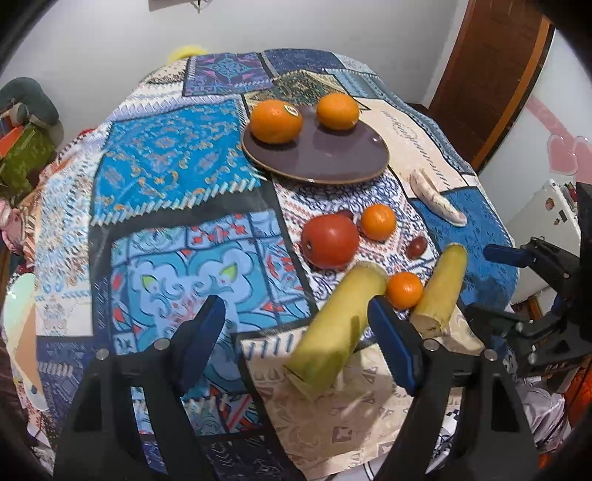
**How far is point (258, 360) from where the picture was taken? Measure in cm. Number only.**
14.4

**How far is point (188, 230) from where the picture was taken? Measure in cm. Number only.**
20.3

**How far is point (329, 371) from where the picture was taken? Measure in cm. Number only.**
12.4

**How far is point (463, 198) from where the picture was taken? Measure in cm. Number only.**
28.7

